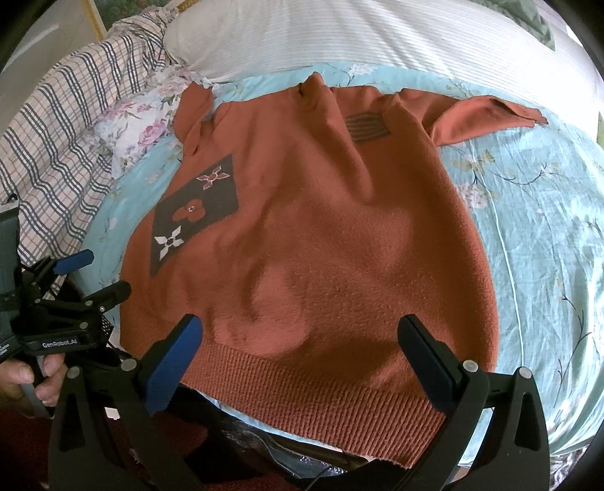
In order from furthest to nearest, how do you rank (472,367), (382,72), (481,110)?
(382,72) > (481,110) > (472,367)

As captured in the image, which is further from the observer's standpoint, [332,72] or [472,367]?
[332,72]

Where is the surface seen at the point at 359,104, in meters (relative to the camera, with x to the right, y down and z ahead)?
(0.100, -0.277, 0.361)

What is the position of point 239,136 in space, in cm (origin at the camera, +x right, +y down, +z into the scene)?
(-12.5, -22.3, 39.4)

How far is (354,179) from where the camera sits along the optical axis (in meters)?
0.269

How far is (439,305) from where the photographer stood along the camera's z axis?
159 mm

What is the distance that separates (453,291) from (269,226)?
0.639ft

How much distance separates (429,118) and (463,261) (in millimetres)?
265

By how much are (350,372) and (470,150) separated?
13.05 inches

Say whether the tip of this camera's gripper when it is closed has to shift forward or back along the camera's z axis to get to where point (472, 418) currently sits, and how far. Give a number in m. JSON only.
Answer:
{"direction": "back", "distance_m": 0.089}

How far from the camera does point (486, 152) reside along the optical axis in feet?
0.788

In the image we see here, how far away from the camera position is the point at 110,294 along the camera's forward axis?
0.478 feet

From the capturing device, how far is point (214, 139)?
16.27 inches

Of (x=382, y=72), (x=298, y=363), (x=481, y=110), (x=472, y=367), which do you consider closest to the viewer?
(x=472, y=367)

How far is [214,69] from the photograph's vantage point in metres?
0.537

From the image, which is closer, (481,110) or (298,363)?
(298,363)

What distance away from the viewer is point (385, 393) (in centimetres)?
13.9

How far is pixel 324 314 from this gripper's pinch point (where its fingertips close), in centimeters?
6.2

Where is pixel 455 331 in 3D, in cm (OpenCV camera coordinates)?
(11.4, 5.9, 14.2)

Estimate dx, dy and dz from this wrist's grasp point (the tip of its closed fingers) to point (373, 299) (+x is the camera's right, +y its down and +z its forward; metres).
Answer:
(0.055, 0.001, 0.052)

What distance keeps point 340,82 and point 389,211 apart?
1.286 ft

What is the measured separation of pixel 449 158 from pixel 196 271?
1.170 ft

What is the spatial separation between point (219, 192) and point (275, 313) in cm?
21.4

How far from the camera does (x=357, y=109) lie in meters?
0.354

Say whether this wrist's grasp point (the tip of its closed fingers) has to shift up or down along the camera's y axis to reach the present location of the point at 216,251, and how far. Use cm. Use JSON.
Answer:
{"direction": "up", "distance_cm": 3.8}

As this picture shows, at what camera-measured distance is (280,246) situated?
0.234 meters

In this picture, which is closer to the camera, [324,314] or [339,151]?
[324,314]
